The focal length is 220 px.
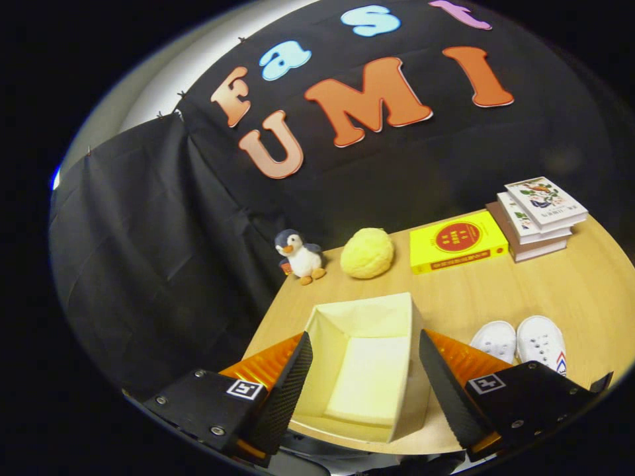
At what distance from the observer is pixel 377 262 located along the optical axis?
58.1cm

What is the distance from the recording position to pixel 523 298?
27.5 cm

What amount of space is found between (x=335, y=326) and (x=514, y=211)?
578mm

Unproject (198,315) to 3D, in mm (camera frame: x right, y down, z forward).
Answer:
(-624, 423, 919)

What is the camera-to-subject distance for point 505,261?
0.384 metres

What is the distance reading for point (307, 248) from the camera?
78.8 centimetres

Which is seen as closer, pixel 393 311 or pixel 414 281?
pixel 393 311

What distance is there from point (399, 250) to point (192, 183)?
116.5 cm

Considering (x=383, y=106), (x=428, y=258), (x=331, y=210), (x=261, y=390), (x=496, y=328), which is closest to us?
(x=261, y=390)

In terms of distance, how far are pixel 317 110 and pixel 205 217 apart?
85.3cm

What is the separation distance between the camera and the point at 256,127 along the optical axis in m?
0.855

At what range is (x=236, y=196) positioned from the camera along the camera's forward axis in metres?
1.162

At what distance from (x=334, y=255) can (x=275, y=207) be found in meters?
0.448

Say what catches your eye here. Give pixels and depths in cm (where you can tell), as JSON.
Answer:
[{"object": "wooden table", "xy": [593, 291]}, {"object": "yellow ball", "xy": [367, 252], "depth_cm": 58.8}, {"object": "storage box", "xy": [364, 357], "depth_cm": 39.0}, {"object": "yellow book", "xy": [458, 240], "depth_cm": 49.5}, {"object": "penguin toy", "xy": [300, 256], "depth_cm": 77.8}]

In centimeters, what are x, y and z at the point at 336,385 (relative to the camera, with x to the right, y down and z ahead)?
(2.1, 36.1, 36.5)

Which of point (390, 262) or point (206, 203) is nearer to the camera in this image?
point (390, 262)

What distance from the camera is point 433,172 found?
26.18 inches

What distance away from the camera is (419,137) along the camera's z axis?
1.999ft
